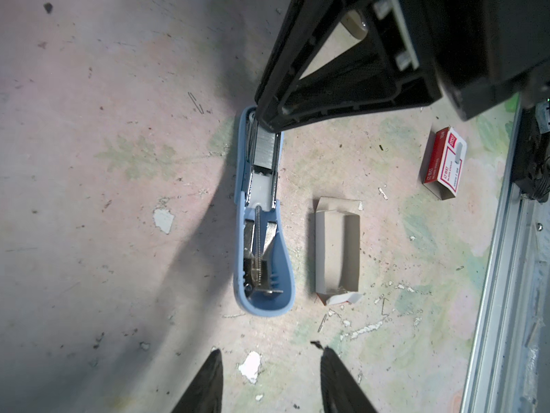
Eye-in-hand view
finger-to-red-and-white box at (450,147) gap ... 226 mm
